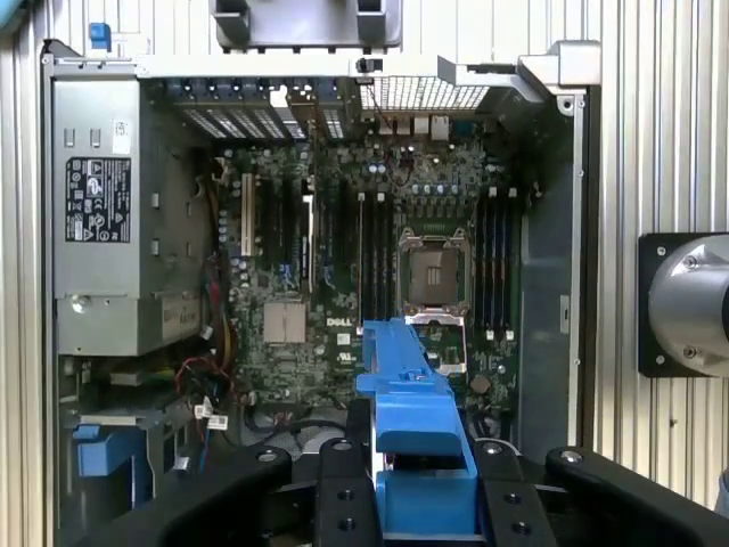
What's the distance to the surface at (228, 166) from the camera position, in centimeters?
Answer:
around 48.3 cm
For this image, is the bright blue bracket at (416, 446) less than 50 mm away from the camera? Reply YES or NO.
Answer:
NO
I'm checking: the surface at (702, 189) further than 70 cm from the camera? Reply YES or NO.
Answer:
NO
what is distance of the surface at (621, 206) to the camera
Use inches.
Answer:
around 19.8 in
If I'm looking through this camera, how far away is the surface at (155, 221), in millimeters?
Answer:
around 366 mm
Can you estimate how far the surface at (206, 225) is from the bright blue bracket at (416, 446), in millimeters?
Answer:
around 417 mm
